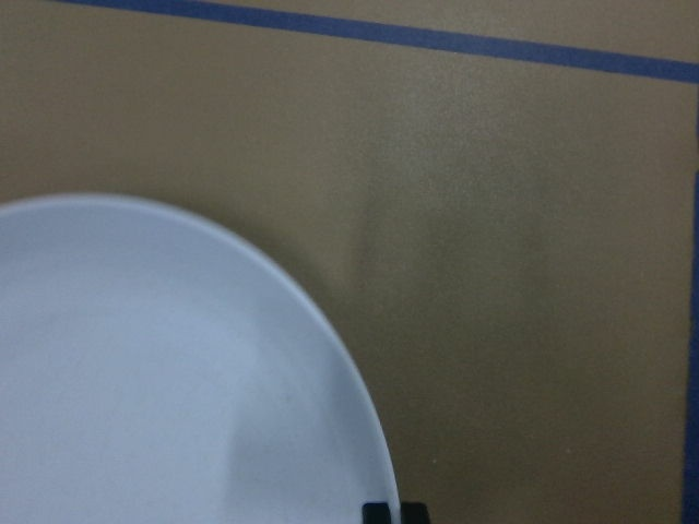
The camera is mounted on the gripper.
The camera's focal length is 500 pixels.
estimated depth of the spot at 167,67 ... 0.23 metres
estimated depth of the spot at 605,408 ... 0.18 metres
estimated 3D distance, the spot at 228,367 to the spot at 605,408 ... 0.14 metres
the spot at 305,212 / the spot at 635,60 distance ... 0.16 metres
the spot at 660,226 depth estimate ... 0.20 metres
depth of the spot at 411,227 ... 0.20 metres
